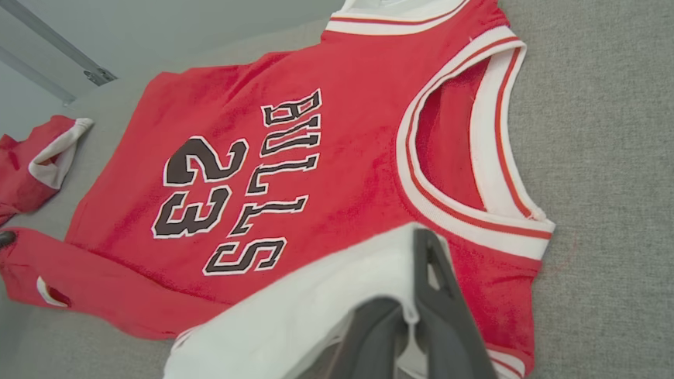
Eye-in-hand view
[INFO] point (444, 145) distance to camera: 22 cm
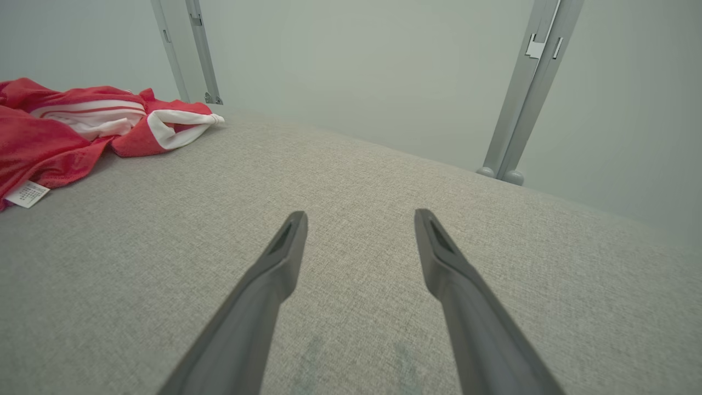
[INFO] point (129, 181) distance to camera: 27 cm
